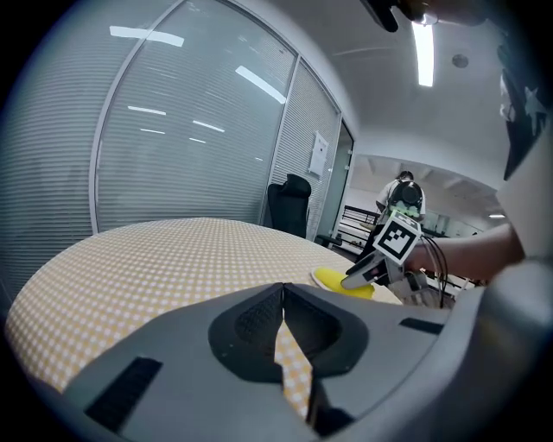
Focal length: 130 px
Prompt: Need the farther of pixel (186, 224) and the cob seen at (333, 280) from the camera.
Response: pixel (186, 224)

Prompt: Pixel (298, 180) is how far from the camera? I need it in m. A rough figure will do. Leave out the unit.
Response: 1.0

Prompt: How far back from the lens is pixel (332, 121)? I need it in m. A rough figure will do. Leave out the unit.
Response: 1.4

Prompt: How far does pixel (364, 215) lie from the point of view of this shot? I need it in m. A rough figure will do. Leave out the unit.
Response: 2.5

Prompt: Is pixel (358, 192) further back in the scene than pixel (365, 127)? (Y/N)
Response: Y

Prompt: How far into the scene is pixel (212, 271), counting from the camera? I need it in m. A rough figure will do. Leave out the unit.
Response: 0.3

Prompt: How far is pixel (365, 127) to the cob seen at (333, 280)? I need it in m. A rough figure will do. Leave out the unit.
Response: 3.2

